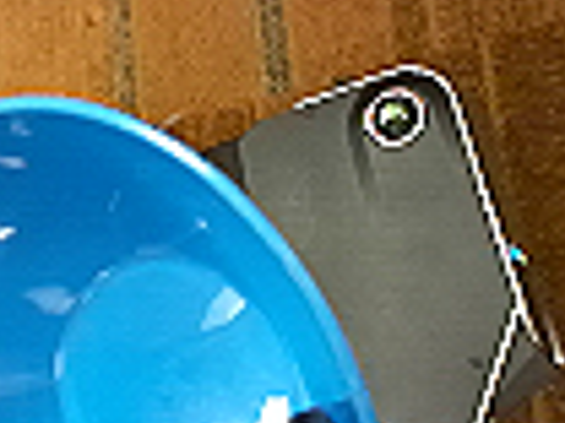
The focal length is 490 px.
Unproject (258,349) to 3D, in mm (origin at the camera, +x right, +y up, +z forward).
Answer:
(-8, -44, 156)

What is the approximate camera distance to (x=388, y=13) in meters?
0.77

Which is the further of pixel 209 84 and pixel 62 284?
pixel 209 84

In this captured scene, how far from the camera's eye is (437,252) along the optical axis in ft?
1.63

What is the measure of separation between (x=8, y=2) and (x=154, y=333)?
4.116 feet

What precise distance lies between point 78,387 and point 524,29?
2.403 ft

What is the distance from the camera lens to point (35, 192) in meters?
0.15

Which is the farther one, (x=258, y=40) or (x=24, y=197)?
(x=258, y=40)

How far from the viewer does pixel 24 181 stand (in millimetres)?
149

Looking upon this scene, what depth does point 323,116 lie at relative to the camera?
564mm

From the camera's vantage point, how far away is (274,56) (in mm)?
843

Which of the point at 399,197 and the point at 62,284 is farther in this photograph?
the point at 399,197

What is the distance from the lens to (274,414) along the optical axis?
0.15m

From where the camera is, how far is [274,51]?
0.84 metres

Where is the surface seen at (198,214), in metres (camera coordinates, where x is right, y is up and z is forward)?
(-0.024, -0.001, 0.140)

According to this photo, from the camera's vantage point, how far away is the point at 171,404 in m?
0.17

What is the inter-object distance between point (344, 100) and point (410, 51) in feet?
0.87

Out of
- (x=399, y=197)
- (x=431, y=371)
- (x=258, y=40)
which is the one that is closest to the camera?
(x=431, y=371)

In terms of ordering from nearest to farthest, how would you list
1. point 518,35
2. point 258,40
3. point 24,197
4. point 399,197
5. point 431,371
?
point 24,197 → point 431,371 → point 399,197 → point 518,35 → point 258,40

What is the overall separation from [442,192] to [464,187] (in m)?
0.02

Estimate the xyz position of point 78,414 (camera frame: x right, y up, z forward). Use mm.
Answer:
(-75, -76, 176)

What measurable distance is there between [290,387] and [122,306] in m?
0.07

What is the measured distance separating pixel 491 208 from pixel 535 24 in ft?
1.16
